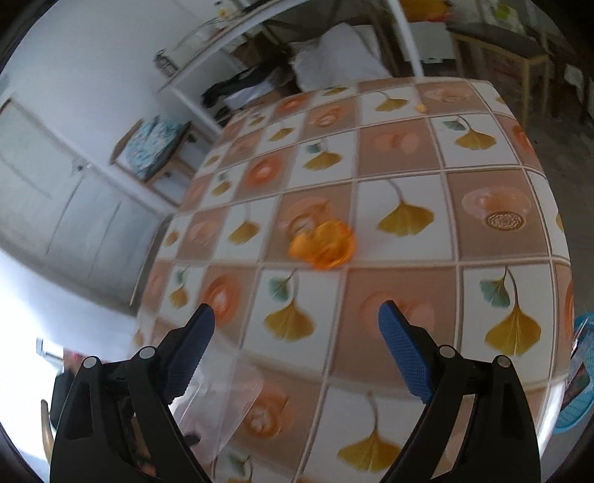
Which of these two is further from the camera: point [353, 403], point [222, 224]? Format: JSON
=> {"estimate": "point [222, 224]"}
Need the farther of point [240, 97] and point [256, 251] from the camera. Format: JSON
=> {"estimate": "point [240, 97]"}
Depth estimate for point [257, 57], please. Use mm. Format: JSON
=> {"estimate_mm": 1243}
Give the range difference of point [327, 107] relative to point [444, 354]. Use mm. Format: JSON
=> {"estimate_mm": 279}
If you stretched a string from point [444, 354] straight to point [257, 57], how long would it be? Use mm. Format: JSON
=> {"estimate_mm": 1871}
